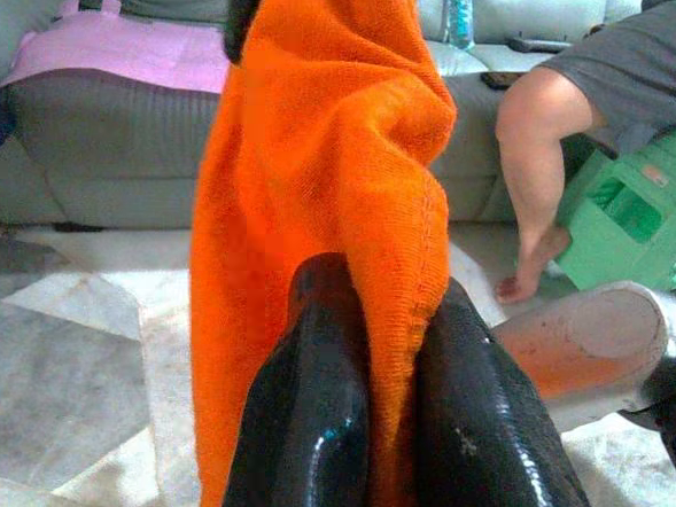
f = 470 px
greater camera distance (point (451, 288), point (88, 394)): Point (88, 394)
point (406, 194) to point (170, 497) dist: 90cm
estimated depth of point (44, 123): 89cm
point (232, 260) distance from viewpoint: 12cm
